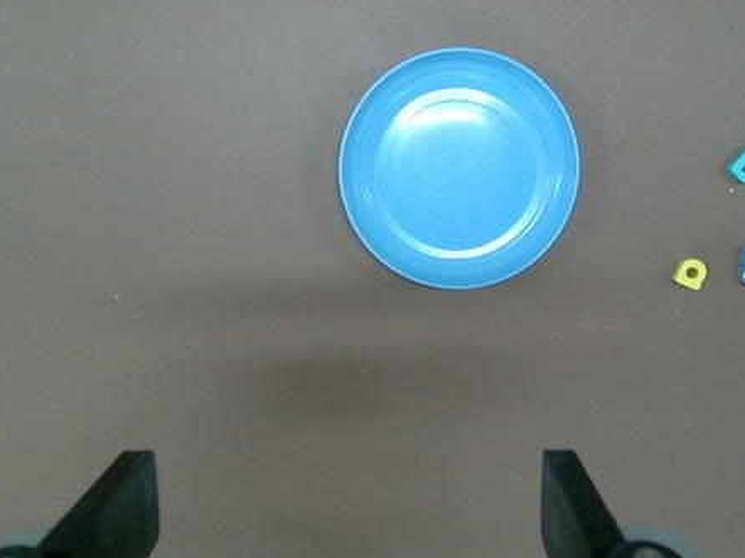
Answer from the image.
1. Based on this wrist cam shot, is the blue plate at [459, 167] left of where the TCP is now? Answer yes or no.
No.
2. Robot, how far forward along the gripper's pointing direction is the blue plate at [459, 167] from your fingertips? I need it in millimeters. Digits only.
395
